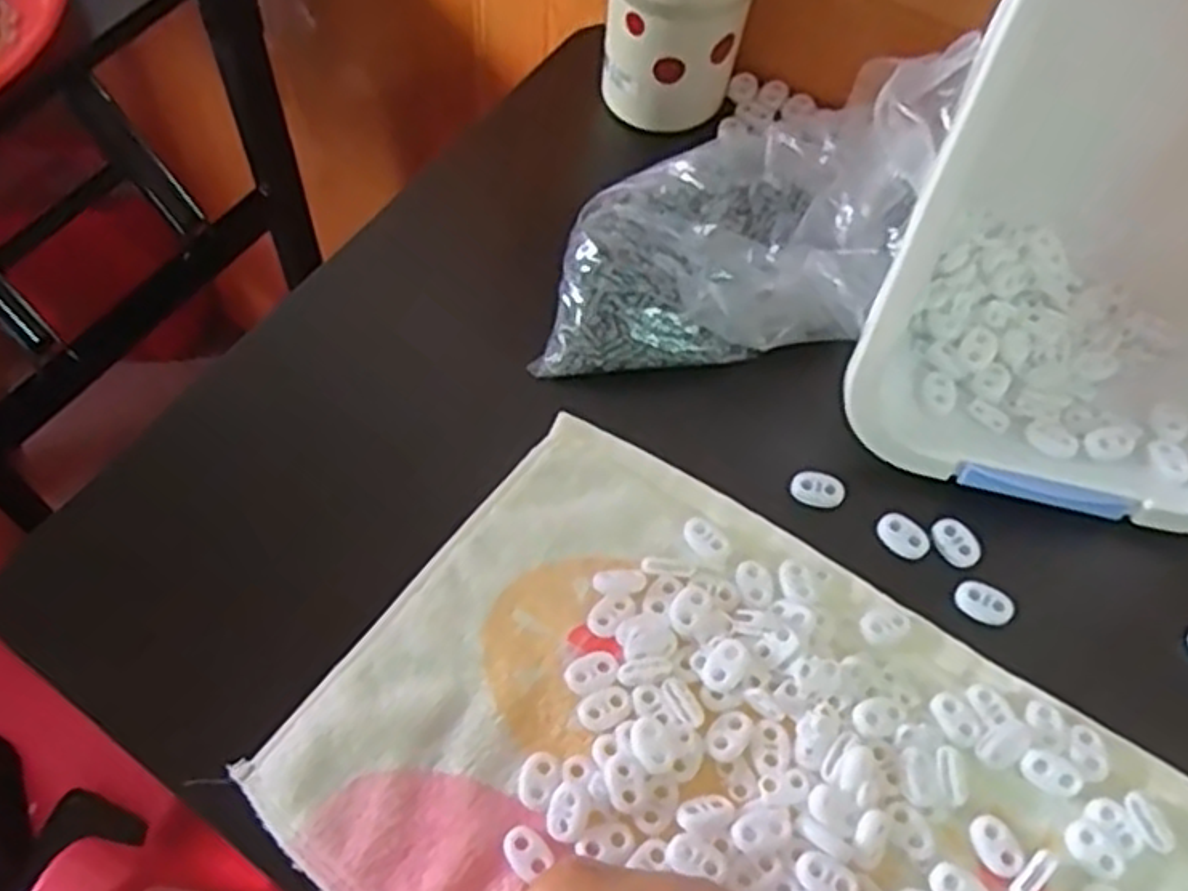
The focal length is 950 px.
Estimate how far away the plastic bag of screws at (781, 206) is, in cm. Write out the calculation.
Edges: (531, 369), (979, 37)
True size ≈ 25.3 cm
Size in the image = √((979 − 531)² + (369 − 37)²) = 558 px
Depth = focal length × true size ÷ size in the image = 950 × 25.3 ÷ 558 = 43.1 cm
